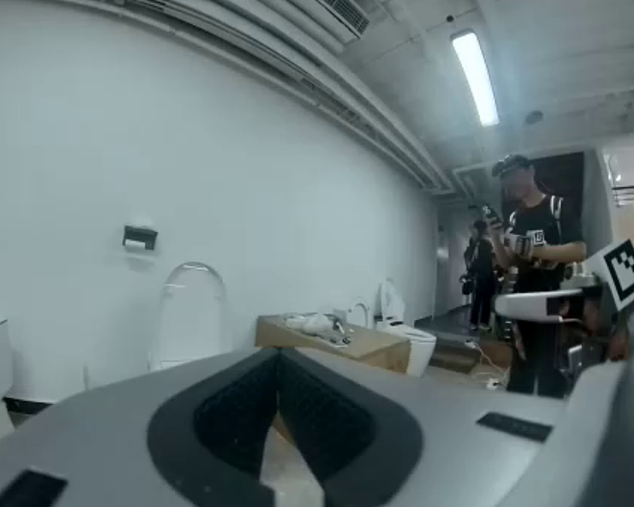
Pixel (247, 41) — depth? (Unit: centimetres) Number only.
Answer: 118.2
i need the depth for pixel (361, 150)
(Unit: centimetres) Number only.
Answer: 241.5
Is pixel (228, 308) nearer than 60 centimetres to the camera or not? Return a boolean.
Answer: false
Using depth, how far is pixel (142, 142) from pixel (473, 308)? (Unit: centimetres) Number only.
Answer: 443.9
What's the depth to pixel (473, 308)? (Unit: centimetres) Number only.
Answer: 330.9
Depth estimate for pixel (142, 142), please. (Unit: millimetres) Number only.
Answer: 937
